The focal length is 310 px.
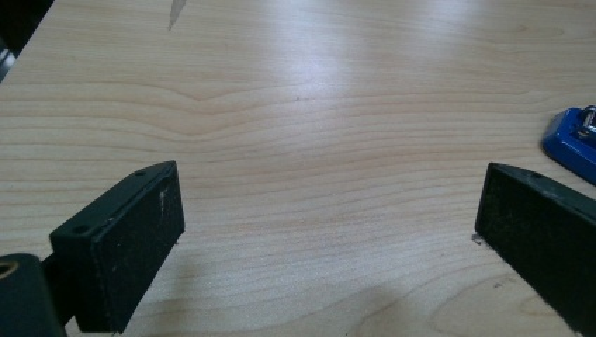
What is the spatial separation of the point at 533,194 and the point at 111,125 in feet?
0.519

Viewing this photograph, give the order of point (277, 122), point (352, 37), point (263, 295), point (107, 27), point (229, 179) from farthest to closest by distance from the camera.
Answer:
point (352, 37), point (107, 27), point (277, 122), point (229, 179), point (263, 295)

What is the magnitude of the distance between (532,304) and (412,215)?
5.5 cm

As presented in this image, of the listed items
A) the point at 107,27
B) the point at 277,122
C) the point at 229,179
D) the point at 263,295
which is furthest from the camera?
the point at 107,27

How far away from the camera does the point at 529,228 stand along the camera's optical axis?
0.232 feet

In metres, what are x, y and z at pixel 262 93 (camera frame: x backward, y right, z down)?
(-0.168, -0.020, -0.042)

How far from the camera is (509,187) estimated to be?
0.076 m

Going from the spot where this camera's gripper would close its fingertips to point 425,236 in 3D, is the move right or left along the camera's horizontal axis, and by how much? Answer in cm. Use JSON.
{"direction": "right", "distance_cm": 4.4}

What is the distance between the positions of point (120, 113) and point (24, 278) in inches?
4.44

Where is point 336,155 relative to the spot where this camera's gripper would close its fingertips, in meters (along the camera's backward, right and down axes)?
(-0.038, 0.009, -0.009)

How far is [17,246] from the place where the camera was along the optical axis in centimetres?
10.3

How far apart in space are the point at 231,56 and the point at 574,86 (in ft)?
0.825

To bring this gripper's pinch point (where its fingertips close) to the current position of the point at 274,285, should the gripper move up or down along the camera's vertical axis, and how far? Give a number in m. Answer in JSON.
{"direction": "down", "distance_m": 0.040}

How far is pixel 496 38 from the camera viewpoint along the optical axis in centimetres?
25.6

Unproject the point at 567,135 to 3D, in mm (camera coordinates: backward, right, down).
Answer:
(-171, 152, -19)

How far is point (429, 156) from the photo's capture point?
15.9 centimetres

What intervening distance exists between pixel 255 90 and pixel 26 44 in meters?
0.135

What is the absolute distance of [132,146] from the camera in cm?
13.4

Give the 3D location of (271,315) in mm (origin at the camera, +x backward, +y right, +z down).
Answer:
(-102, -9, 49)

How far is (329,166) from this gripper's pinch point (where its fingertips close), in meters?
0.034

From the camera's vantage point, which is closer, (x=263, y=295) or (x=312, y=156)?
(x=263, y=295)

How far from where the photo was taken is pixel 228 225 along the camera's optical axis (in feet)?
0.391

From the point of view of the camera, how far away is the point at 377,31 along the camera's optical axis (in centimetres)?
23.1

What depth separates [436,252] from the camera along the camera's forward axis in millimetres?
126

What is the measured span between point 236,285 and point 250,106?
92mm

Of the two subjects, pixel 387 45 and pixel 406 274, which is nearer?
pixel 406 274
